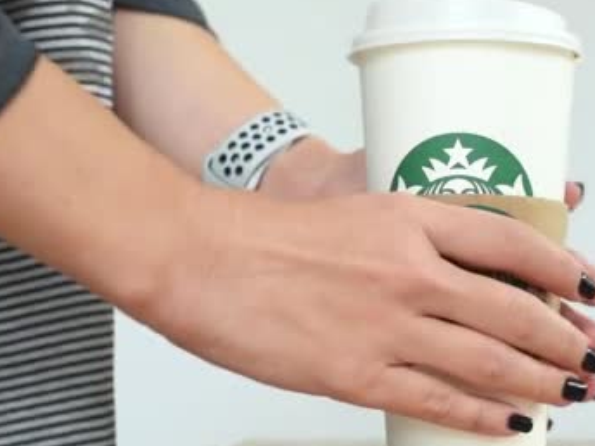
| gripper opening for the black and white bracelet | 2.2 centimetres |
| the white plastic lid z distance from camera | 72.9 centimetres |
